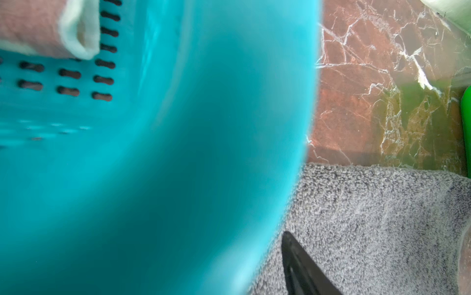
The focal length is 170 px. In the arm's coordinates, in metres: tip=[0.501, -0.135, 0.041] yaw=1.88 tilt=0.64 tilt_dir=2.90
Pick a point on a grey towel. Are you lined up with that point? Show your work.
Grey towel: pixel (369, 216)
Spot straight below the gripper: (219, 224)
Error right in the picture ≈ 0.171 m
Error up in the picture ≈ -0.015 m, after correcting for the viewing angle (in raw pixels, the point is above the landing spot)
Picture right, in the arm's axes = (cos(yaw), sin(yaw)) = (cos(1.88), sin(1.88)) = (-0.304, 0.953)
Picture up, in the arm's axes = (-sin(yaw), cos(yaw)) = (-0.953, -0.304)
Move = error right * picture right + error up * picture up = 0.171 * (-0.304, 0.953) + (-0.015) * (-0.953, -0.304) = (-0.038, 0.168) m
New position = tip + move = (0.501, -0.135) + (-0.038, 0.168) = (0.463, 0.033) m
Distance to move = sqrt((-0.038)^2 + 0.168^2) = 0.172 m
Lined up (within 0.02 m)? 0.172 >= 0.02, so no
